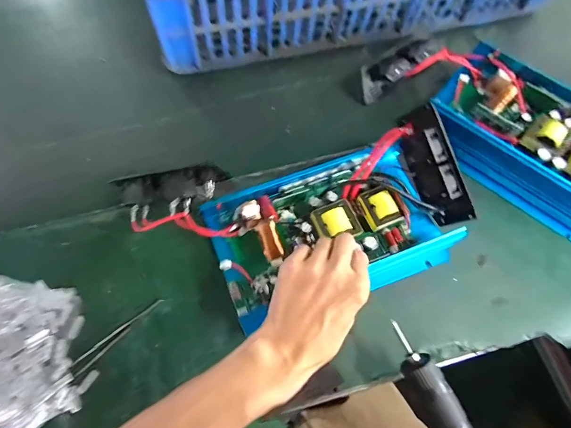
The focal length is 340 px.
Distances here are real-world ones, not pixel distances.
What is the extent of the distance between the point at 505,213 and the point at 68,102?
128.9 centimetres

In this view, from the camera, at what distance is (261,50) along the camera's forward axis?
20.79 inches

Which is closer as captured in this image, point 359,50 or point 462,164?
point 462,164

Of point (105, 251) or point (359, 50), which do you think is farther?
point (359, 50)

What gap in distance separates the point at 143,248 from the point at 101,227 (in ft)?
0.199

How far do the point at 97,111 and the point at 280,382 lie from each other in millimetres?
1262

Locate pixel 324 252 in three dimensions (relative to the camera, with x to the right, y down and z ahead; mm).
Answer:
(34, 36, 308)

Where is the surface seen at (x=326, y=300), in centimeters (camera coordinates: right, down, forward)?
(3.2, 7.1, 27.6)

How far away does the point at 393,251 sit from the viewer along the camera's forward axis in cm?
40.1

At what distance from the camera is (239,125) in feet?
1.775

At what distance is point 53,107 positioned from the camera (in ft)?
3.682

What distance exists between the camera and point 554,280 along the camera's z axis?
17.05 inches

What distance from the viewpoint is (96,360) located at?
0.356 meters

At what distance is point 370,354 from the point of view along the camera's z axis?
15.03 inches

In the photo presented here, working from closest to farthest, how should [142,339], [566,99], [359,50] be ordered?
[142,339]
[566,99]
[359,50]

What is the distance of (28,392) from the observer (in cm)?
34.0

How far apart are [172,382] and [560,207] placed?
50.5 centimetres

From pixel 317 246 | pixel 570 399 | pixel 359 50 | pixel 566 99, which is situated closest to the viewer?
pixel 317 246

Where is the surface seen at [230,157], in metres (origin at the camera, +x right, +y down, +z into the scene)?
(-0.092, -0.092, 0.546)

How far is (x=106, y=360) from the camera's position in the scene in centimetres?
35.8

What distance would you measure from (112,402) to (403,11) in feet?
2.178

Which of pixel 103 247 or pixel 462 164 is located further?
pixel 462 164

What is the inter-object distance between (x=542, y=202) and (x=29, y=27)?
1344 mm
